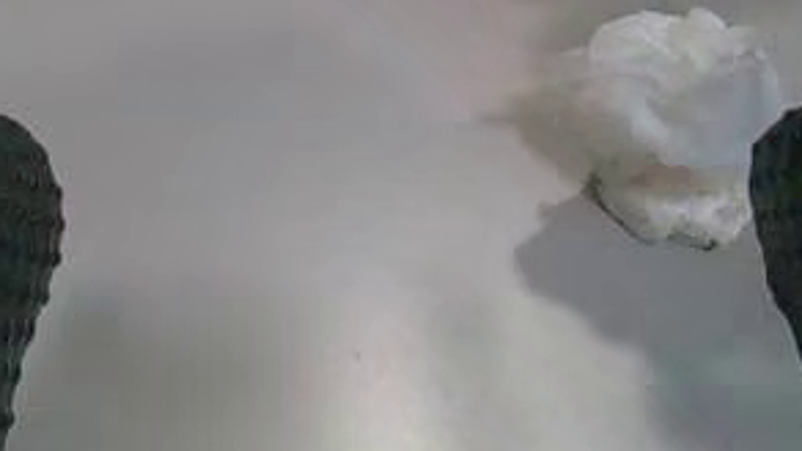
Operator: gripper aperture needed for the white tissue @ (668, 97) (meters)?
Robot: Around 0.047 meters across.
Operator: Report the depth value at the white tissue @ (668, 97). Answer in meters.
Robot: Depth: 0.241 meters.
